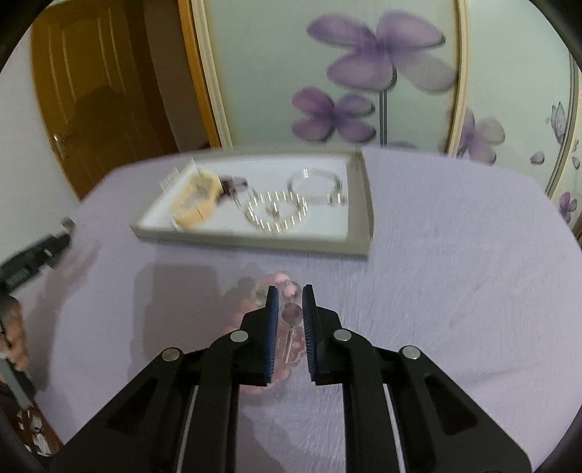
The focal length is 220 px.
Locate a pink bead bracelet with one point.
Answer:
[291, 314]

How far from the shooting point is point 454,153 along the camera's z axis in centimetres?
60.5

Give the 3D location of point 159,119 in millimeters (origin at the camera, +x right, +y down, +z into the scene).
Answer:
(-1075, -960, 1431)

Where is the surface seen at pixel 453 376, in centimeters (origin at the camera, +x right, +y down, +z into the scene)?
(12.7, 10.9, 11.3)

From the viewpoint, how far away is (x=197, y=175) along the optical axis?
10.75 inches

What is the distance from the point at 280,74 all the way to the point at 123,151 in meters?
1.238

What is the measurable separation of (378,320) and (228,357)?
13.6 centimetres

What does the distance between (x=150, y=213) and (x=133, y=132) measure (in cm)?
146.2

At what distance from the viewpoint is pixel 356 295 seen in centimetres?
18.0

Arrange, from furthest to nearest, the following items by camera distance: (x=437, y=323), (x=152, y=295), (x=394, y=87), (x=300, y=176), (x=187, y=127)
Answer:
(x=187, y=127)
(x=394, y=87)
(x=300, y=176)
(x=152, y=295)
(x=437, y=323)

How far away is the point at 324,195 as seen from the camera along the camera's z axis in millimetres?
279

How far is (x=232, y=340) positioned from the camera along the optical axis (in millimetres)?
73

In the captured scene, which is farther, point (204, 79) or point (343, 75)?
point (204, 79)

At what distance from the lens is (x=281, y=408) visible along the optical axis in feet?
0.402

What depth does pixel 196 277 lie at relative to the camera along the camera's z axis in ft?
0.689

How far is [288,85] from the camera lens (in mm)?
585

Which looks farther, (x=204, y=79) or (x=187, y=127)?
(x=187, y=127)

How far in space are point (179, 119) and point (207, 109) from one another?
61.21 inches
